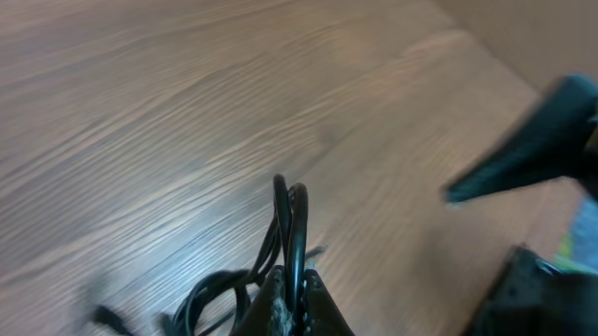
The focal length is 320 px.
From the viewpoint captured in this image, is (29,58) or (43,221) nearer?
(43,221)

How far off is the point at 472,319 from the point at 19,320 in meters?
0.49

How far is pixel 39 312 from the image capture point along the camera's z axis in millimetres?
285

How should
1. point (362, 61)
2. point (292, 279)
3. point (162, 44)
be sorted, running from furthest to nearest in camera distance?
1. point (362, 61)
2. point (162, 44)
3. point (292, 279)

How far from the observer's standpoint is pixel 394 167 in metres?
0.48

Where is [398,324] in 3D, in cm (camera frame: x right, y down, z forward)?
(11.9, 18.8, 37.3)

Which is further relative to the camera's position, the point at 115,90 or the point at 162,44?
the point at 162,44

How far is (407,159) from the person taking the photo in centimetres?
50.0

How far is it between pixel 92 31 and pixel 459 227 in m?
0.60

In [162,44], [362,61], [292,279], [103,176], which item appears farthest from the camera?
[362,61]

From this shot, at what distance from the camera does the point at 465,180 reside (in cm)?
15.9

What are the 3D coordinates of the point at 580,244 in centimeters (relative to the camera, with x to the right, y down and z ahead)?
(73.9, 20.0, 81.7)

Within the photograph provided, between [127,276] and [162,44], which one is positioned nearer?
[127,276]

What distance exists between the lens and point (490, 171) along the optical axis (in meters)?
0.16

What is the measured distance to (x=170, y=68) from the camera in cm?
45.3

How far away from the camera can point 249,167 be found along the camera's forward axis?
1.362 ft

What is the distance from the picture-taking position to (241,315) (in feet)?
1.08

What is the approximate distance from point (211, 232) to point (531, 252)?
0.46 meters

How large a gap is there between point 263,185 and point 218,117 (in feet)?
0.38

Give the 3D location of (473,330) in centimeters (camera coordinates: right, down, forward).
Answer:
(21.3, 19.9, 37.9)

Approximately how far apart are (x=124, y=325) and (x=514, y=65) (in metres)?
0.86

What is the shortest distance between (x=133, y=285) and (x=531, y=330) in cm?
40.2

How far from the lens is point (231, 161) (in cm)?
41.1
